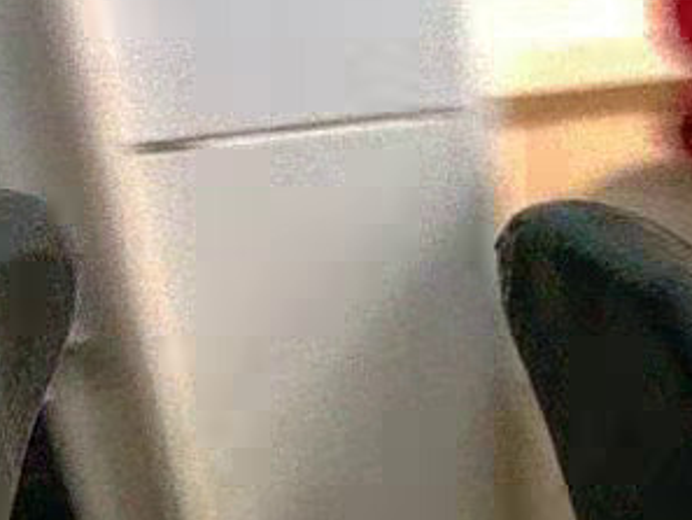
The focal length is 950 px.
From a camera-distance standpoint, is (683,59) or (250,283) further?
(250,283)

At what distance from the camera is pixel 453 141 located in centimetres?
36.5

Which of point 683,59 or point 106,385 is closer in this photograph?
point 683,59

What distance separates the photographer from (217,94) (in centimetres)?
34.9

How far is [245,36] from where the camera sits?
1.107 feet

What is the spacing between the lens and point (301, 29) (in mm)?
337

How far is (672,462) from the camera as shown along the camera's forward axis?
7.6 cm

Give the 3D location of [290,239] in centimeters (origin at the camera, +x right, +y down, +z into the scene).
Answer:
(-2.3, -0.8, 38.3)

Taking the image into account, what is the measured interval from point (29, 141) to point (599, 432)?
0.29 meters

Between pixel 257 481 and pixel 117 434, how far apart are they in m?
0.07

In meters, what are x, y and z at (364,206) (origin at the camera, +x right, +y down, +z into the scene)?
(0.006, -0.021, 0.377)

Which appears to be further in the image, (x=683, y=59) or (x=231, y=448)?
(x=231, y=448)

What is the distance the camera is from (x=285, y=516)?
17.95 inches

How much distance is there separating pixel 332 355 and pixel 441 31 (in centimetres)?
14.7

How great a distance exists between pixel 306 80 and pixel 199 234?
0.08m

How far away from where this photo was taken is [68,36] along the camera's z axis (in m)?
0.32

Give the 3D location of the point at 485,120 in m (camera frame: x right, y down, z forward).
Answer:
(0.052, -0.053, 0.363)

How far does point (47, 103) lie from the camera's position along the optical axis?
0.33 metres

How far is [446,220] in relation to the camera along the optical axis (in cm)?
38.1

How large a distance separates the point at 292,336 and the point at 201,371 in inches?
1.71
